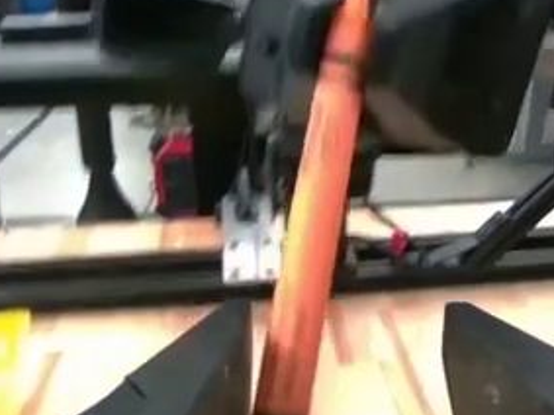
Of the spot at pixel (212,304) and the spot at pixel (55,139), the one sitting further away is the spot at pixel (55,139).
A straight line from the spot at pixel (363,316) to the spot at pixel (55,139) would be three hundred sixty centimetres long.
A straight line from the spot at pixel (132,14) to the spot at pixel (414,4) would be eleven centimetres long.
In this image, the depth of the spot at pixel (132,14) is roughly twenty-one centimetres.
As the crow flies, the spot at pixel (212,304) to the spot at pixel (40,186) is two hundred eighty-four centimetres.
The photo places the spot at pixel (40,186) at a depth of three hundred fifteen centimetres.
